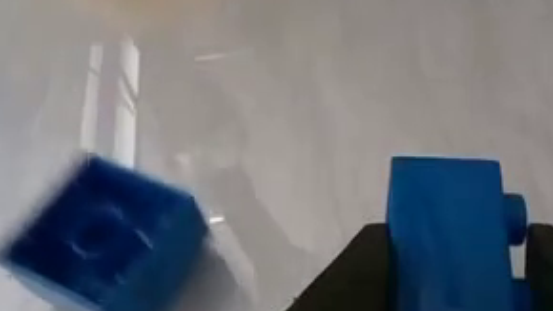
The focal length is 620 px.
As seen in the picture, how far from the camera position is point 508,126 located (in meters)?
0.176

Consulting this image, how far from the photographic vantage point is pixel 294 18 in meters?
0.219

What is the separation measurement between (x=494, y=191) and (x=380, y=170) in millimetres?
73

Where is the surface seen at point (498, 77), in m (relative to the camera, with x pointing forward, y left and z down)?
(0.189, -0.071, -0.025)

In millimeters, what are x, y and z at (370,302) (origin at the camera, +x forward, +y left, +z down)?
(75, -12, 18)

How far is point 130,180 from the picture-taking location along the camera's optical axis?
0.152 meters

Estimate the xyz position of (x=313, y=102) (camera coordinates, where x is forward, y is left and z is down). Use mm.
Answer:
(193, -12, -17)

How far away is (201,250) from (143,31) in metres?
0.096

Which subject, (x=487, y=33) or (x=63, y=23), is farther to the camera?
(x=63, y=23)

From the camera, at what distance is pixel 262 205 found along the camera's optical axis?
0.565ft

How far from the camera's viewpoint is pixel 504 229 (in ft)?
0.314

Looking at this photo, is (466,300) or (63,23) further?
(63,23)

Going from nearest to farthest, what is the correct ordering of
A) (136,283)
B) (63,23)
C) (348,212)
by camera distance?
(136,283) < (348,212) < (63,23)

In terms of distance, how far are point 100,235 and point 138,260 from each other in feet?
0.039

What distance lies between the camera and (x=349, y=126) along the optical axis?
18.5cm

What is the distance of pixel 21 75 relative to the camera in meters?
0.219

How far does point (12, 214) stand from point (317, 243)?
0.085 metres

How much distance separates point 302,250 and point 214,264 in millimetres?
23

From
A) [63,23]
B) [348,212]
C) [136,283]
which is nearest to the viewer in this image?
[136,283]

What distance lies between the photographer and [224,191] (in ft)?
0.581

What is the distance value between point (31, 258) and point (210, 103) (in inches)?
2.89

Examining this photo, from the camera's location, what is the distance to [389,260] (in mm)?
91

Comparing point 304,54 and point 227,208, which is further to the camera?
point 304,54
